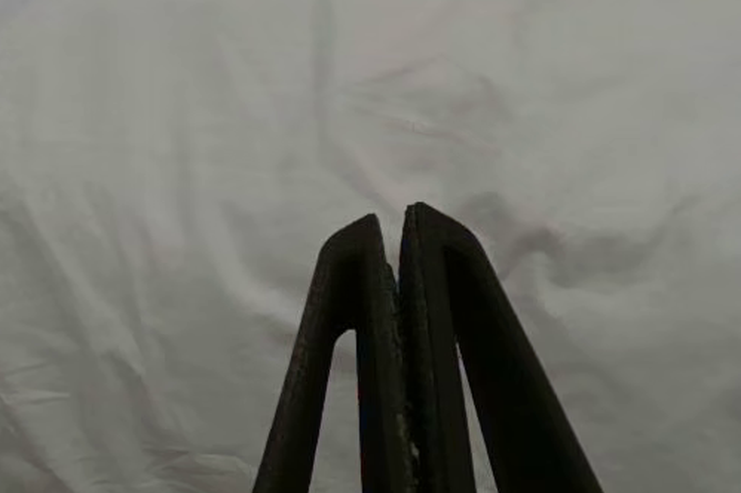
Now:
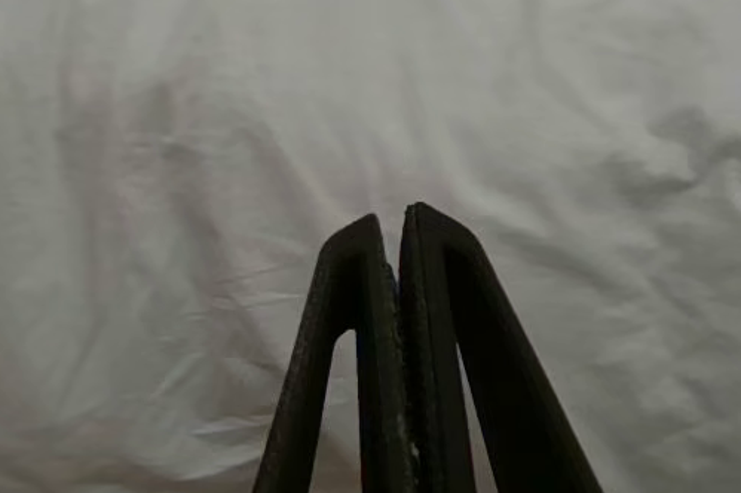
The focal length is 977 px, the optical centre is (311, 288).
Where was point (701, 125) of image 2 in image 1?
[503, 214]
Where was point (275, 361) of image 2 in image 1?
[46, 465]
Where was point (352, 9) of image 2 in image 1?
[129, 76]
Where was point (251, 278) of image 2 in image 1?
[16, 374]
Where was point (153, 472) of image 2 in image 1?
out of view
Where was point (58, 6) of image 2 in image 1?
out of view
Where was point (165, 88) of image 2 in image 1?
out of view
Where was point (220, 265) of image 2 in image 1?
out of view
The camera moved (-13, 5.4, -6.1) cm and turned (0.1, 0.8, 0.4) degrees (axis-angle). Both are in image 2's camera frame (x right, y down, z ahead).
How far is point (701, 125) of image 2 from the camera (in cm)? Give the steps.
In image 1: (503, 214)
Lens distortion: small
Without the rotation = (503, 214) rotated by (-0.1, -0.8, -0.4) degrees = (488, 215)
Disparity in x = 488 - 701 = -213 px
Pixels from centre = 488 - 311 = 177 px
Depth = (focal length * move right - pixels from centre * move ahead) / disparity = (977 * (-13) - 177 * (-6.1)) / (-213) = (-12701 - (-1079.7)) / (-213) = -11621.3 / (-213) = 54.6 cm
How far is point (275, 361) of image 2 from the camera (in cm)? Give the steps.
In image 1: (46, 465)
Lens distortion: small
Without the rotation = (46, 465) rotated by (-0.1, -0.8, -0.4) degrees = (32, 469)
Disparity in x = 32 - 275 = -243 px
Pixels from centre = 32 - 311 = -279 px
Depth = (focal length * move right - pixels from centre * move ahead) / disparity = (977 * (-13) - (-279) * (-6.1)) / (-243) = (-12701 - 1701.9) / (-243) = -14402.9 / (-243) = 59.3 cm
